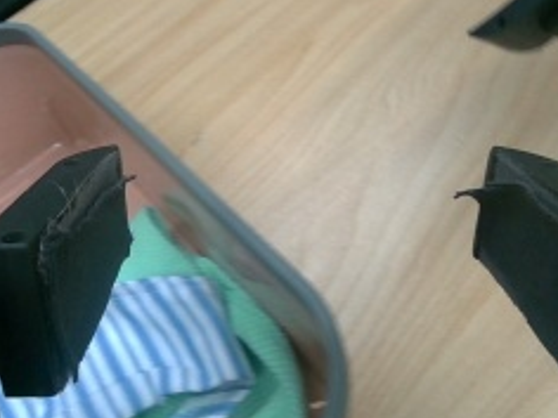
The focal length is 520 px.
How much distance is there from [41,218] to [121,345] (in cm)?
15.9

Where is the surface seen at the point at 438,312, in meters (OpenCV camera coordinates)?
(0.071, 0.046, 0.232)

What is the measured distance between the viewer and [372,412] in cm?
21.7

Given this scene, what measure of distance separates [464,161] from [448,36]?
0.317 feet

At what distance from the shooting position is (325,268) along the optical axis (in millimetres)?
253

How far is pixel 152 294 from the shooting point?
0.743ft

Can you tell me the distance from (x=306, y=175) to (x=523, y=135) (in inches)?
4.56

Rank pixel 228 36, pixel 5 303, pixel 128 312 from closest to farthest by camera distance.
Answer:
pixel 5 303, pixel 128 312, pixel 228 36

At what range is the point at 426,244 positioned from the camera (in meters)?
0.250

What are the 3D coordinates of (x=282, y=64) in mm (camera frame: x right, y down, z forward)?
(2, -94, 333)

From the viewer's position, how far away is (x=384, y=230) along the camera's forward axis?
0.257 meters

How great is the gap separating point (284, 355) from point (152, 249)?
0.258 ft

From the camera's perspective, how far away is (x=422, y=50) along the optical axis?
1.036 feet

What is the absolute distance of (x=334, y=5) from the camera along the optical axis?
0.353 m

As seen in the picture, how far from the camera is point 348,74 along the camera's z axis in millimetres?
317

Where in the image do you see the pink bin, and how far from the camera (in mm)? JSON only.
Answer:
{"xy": [332, 338], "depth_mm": 142}

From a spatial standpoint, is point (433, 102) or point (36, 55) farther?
point (433, 102)

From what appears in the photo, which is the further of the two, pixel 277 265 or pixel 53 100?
pixel 53 100
